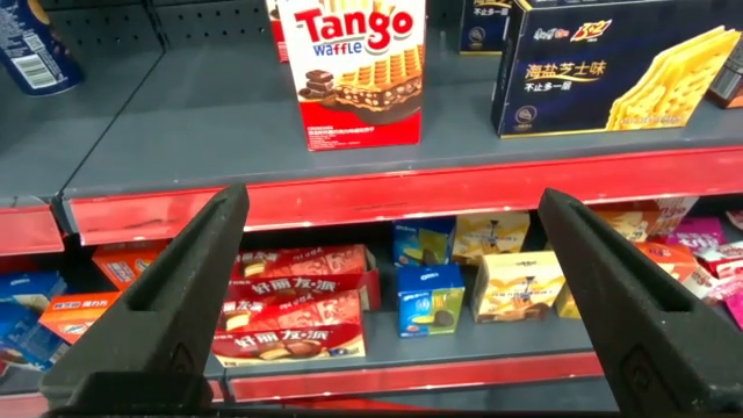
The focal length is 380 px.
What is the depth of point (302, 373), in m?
0.546
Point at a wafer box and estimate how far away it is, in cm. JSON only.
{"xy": [618, 77], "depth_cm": 27.5}
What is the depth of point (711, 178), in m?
0.307
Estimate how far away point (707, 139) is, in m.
0.298
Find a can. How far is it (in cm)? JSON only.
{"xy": [44, 71], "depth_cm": 38.1}
